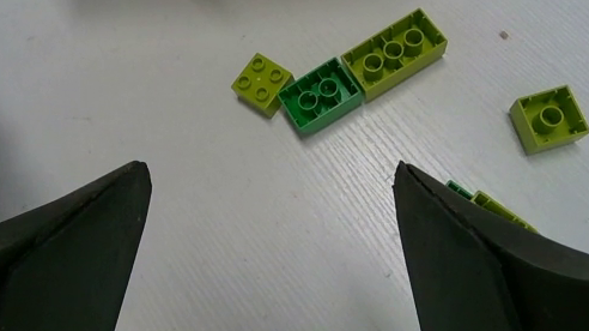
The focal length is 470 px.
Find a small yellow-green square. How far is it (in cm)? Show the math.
Location: (262, 84)
Opposite edges: (250, 105), (277, 64)
Span in the image = √((277 - 250)² + (105 - 64)²) = 49 px
Actual span ≈ 3.4 cm
Distance = focal length × actual span / span in the image = 470 × 3.4 / 49 = 32.6 cm
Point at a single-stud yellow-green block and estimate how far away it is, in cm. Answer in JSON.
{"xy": [547, 120], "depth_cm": 29.1}
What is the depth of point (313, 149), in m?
0.32
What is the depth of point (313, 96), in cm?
31.6
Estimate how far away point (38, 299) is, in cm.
8.4
